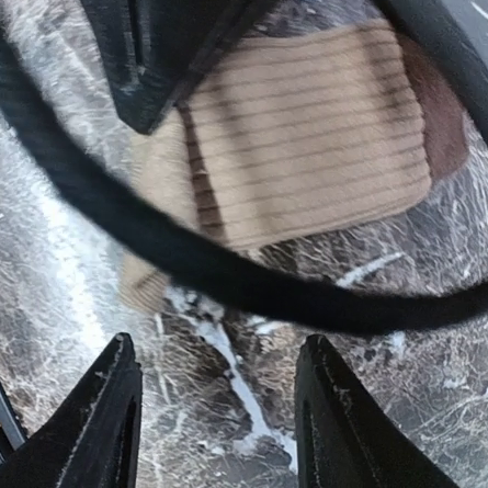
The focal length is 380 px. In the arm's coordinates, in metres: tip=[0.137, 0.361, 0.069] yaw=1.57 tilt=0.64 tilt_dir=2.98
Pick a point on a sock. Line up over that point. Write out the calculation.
Sock: pixel (311, 138)
Going straight down, the gripper lands at: (199, 309)
Offset right in the picture ≈ 0.042 m
Offset up in the picture ≈ 0.064 m
Picture right, in the arm's axes = (cos(yaw), sin(yaw)) = (cos(1.57), sin(1.57)) = (0.001, 1.000)
Picture up, in the arm's axes = (-sin(yaw), cos(yaw)) = (-1.000, 0.001)
Move = offset right × picture right + offset up × picture up = 0.042 × (0.001, 1.000) + 0.064 × (-1.000, 0.001) = (-0.064, 0.042) m
Target = tip + move = (0.137, 0.361) + (-0.064, 0.042) = (0.073, 0.403) m
Length of the move = √((-0.064)² + 0.042²) = 0.077 m
Already lined up (within 0.02 m)? 0.077 ≥ 0.02, so no
